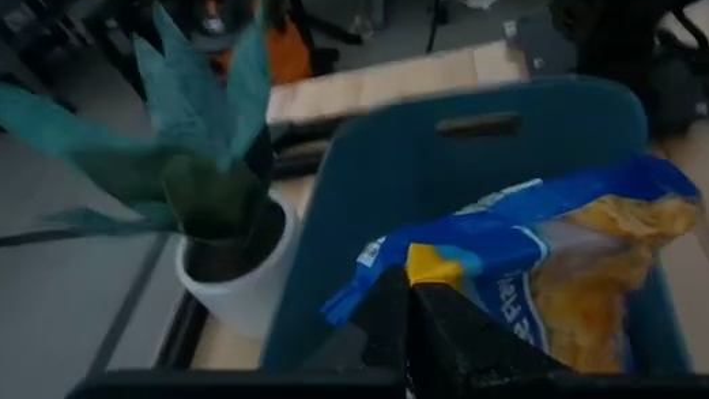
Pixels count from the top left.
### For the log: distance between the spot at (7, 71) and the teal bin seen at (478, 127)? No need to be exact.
About 348 cm.

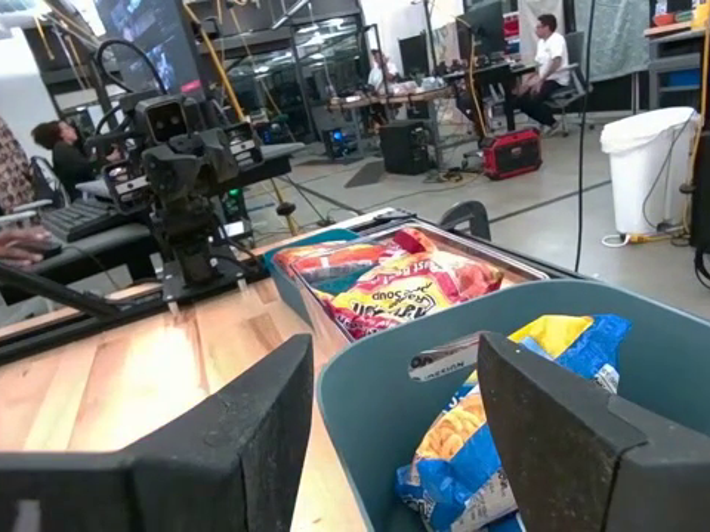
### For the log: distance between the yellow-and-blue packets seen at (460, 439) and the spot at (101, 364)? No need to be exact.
About 55 cm.

